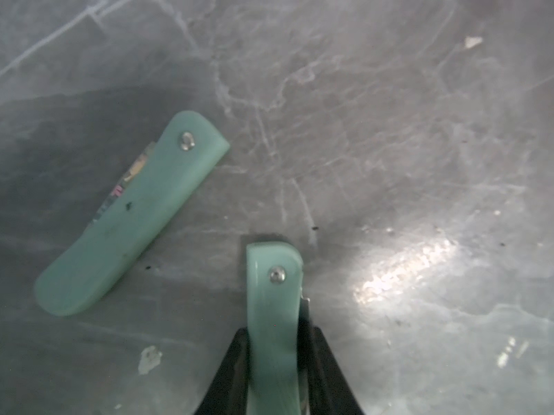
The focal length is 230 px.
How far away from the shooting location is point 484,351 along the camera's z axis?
82 mm

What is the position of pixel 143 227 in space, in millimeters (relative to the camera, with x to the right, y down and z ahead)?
(-47, 7, 83)

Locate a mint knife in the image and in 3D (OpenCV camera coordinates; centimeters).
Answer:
[273, 283], at (-0.1, 2.5, 8.1)

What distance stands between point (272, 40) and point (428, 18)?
0.052 m

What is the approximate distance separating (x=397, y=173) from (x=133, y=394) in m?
0.130

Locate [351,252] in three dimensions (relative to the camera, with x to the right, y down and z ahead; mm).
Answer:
(27, 15, 84)

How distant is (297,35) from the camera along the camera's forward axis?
80mm

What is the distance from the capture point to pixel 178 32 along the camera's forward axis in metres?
0.084

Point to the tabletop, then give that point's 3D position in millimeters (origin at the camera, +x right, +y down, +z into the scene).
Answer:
(429,144), at (53, -21, 79)

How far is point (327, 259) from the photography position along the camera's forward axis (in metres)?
0.084

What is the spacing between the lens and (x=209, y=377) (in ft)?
0.294

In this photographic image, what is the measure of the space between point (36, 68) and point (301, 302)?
12.9 centimetres

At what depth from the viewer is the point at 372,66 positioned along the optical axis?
79mm

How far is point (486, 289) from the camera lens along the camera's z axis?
0.081 m

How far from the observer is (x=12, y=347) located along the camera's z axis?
99 mm

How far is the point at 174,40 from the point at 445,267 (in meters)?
0.123
